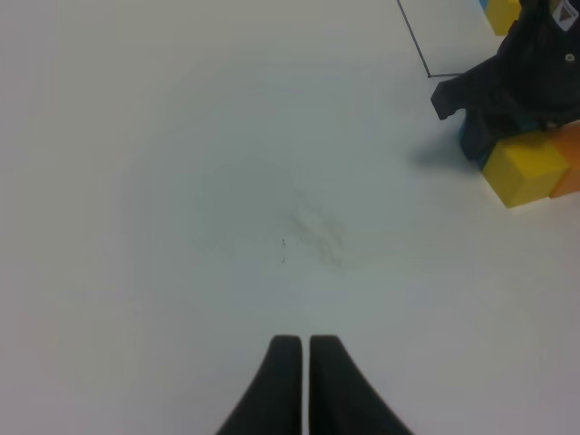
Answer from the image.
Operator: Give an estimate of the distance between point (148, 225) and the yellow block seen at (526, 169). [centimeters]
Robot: I get 25.4 cm.
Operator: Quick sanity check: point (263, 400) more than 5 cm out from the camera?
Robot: yes
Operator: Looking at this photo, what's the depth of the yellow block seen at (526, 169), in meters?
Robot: Somewhere near 0.370 m.
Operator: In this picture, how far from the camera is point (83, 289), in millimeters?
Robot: It's roughly 336 mm from the lens.
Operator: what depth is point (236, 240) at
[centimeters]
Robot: Roughly 36.1 cm.
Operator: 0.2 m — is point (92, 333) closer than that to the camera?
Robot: no
